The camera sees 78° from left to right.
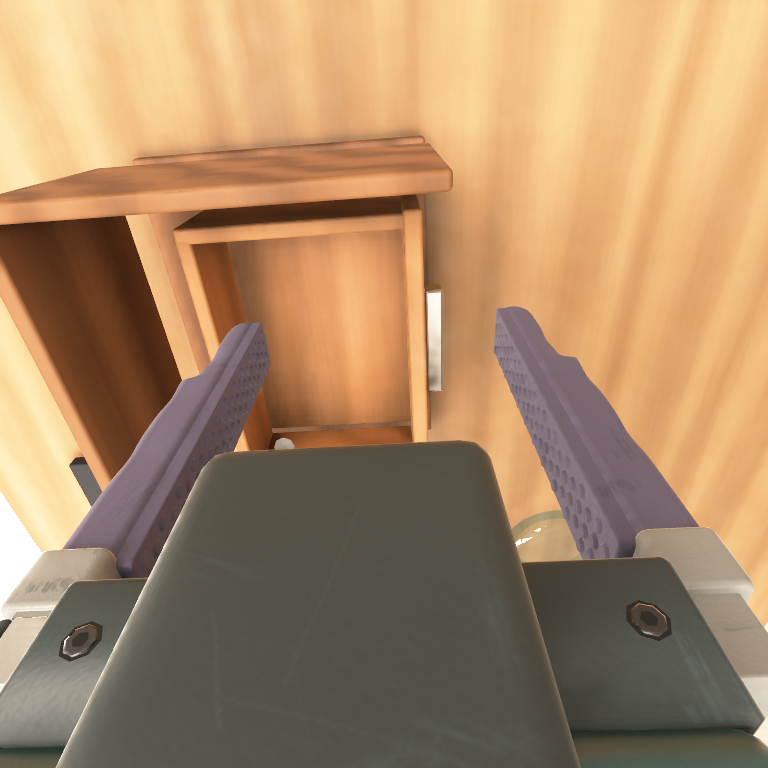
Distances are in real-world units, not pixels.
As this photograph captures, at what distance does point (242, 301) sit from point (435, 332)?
0.431 feet

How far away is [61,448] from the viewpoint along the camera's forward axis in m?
0.421

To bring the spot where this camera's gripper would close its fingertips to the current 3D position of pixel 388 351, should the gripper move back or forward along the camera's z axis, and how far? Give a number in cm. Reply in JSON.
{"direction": "forward", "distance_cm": 16.7}

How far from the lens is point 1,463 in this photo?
0.430 metres

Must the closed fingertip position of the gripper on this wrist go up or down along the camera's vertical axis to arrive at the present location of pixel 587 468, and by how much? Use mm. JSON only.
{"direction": "down", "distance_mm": 33}

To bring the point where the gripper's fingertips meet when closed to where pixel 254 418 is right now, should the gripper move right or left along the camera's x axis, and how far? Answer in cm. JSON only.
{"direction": "left", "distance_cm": 8.4}

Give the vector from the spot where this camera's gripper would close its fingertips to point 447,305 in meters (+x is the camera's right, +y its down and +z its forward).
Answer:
(0.048, -0.041, 0.181)

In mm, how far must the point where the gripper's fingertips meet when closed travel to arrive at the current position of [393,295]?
151

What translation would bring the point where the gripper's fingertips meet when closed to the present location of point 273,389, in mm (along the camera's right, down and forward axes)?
(-81, 21, 184)

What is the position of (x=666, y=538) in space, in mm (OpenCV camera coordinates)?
(44, 24, 74)

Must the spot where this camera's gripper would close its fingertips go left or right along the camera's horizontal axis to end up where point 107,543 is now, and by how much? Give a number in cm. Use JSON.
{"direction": "left", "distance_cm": 4.7}

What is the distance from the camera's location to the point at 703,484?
0.441 m

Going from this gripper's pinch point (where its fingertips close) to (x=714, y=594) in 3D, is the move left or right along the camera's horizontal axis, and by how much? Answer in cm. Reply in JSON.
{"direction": "right", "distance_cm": 4.9}

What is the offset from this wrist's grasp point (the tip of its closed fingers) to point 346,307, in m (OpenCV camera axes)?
(-0.024, -0.035, 0.150)

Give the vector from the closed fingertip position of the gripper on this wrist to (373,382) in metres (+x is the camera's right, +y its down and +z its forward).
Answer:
(-0.006, 0.016, 0.181)

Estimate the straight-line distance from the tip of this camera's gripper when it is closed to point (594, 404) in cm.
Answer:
8.0

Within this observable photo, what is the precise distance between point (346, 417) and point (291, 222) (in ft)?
0.572

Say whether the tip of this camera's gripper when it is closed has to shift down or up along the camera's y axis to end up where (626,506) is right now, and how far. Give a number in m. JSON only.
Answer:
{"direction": "down", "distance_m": 0.038}

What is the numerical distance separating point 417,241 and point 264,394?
0.184m

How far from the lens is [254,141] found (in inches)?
11.51
